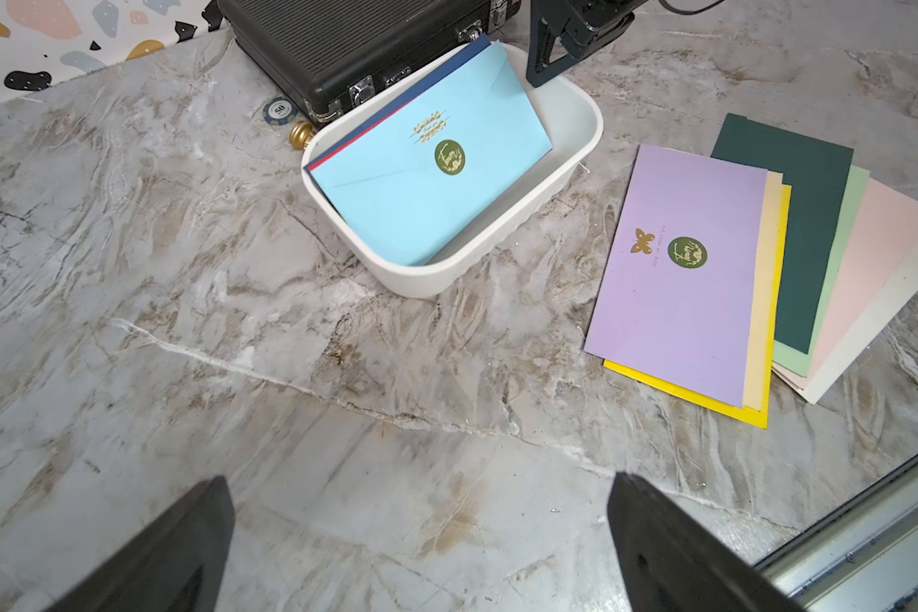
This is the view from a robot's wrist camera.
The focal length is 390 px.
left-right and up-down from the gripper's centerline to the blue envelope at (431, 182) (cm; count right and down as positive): 0.9, -0.3
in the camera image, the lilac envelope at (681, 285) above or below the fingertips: above
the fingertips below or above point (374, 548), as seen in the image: above
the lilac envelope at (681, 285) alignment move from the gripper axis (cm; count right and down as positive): 22.3, 7.1
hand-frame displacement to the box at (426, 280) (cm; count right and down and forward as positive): 0.4, 5.4, 20.7
